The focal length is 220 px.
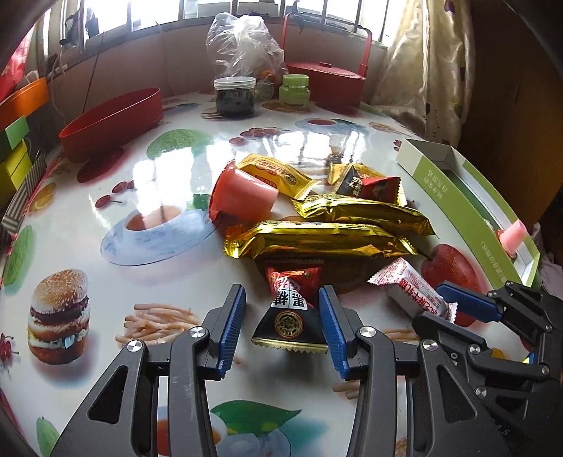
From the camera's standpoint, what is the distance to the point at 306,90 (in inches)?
13.13

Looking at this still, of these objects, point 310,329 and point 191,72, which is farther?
point 191,72

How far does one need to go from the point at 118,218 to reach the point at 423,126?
2.676 ft

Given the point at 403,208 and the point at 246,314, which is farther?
the point at 403,208

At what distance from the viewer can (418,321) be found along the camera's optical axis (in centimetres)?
10.8

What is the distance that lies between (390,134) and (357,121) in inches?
2.57

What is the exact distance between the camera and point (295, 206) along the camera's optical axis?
0.164 metres

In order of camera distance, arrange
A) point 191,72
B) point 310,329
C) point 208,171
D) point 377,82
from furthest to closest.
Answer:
point 377,82, point 191,72, point 208,171, point 310,329

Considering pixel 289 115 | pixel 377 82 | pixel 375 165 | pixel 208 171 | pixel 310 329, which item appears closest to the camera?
pixel 310 329

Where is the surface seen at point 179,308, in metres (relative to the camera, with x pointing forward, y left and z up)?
(0.117, 0.061, -0.044)

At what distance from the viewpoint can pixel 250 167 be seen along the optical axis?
183 mm

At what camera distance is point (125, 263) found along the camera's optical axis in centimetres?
13.0

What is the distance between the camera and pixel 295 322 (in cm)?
10.4

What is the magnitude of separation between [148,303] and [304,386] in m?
0.106

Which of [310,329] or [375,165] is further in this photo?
[375,165]

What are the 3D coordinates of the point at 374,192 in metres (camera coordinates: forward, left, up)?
(0.166, -0.080, 0.036)

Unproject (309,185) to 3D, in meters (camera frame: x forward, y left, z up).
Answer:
(0.181, -0.025, 0.043)

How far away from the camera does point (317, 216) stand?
0.497 ft

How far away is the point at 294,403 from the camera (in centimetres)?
8.9

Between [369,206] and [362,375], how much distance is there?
121 mm

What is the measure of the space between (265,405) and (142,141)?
339 millimetres

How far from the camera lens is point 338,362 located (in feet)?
0.237
